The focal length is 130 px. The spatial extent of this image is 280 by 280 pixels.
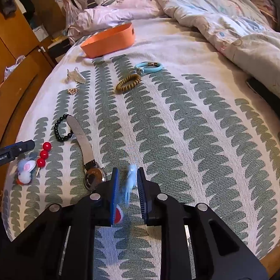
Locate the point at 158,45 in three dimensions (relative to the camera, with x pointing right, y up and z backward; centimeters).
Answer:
(6.6, 30.4, -34.9)

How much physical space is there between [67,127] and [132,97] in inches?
5.96

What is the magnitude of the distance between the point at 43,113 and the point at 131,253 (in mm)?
380

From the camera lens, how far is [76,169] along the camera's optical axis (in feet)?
0.660

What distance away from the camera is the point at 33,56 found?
882 millimetres

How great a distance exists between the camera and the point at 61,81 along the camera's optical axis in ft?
1.178

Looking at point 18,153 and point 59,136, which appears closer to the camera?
point 18,153

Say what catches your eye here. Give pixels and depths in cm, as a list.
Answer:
- watch [85,148]: 21.6 cm
- orange tray [107,43]: 34.9 cm

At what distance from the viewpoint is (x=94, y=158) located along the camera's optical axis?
0.204 m

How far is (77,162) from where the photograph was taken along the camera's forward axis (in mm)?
207

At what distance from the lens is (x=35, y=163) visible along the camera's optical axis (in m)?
0.216

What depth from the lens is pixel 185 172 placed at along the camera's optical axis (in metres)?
0.159

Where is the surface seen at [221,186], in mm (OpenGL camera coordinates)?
(105, -59, -140)

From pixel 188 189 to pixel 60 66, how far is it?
623 millimetres

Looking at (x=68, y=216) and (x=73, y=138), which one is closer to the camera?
(x=68, y=216)

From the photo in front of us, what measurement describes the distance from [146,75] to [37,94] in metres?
0.453

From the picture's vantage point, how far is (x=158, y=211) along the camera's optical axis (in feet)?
0.237

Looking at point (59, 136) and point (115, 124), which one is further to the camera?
point (59, 136)
